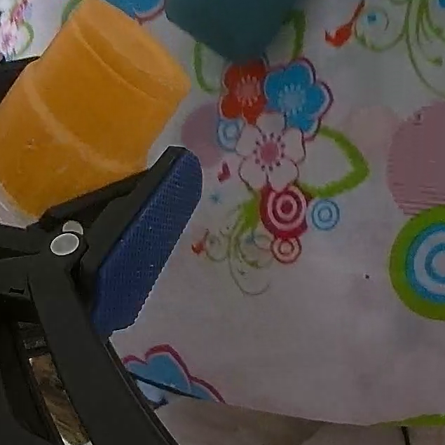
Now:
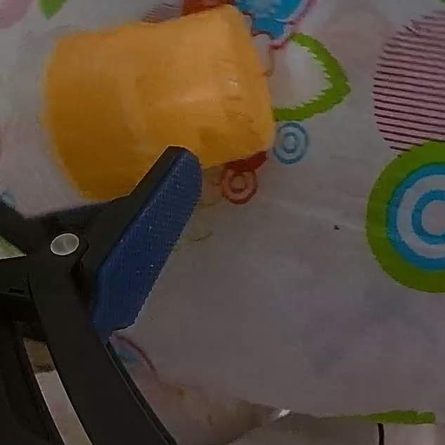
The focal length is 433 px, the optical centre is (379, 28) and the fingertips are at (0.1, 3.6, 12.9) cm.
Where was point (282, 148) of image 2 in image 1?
[319, 219]
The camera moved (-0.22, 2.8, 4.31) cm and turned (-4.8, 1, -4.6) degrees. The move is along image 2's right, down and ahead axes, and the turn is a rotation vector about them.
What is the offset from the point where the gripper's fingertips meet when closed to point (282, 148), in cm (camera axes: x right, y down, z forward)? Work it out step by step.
In image 1: (319, 219)
Lens distortion: too large to triangulate
Estimated depth ≈ 16.3 cm
Right of the camera ≈ -3.8 cm
Down from the camera ≈ 4.7 cm
Offset = (right, down, depth) - fingertips = (-3.8, 4.7, 16.3) - (0.1, 3.6, 12.9) = (-3.9, 1.1, 3.4) cm
If I closed now, would that point be between the fingertips? no
